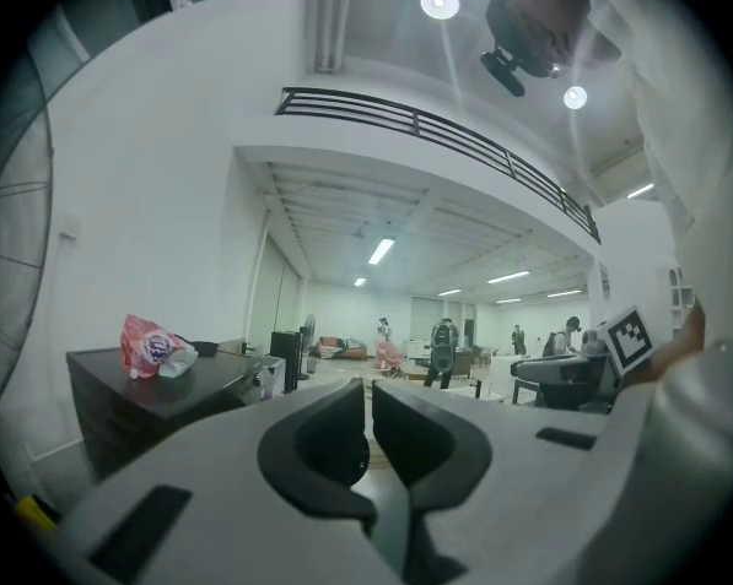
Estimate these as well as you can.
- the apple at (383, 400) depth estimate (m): not in frame
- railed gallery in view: yes
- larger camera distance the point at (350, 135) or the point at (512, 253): point at (512, 253)
